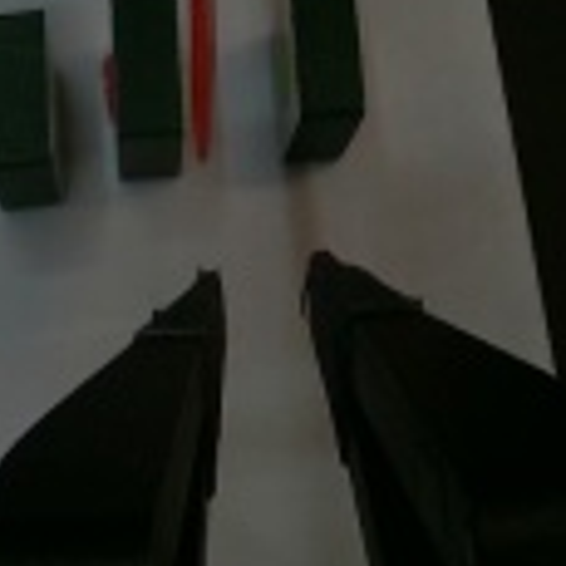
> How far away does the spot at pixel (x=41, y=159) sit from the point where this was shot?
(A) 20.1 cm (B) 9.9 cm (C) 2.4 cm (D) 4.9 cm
(A) 20.1 cm
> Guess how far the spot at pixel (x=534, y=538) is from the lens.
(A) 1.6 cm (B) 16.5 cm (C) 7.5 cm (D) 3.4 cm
(C) 7.5 cm
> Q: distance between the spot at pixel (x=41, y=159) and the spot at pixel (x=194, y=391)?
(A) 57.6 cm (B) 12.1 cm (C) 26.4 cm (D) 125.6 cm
(B) 12.1 cm
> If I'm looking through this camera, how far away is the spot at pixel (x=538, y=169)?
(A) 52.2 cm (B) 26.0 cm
(B) 26.0 cm
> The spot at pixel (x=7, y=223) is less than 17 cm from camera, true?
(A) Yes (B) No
(B) No
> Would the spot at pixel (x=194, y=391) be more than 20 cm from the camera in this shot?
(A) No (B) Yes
(A) No
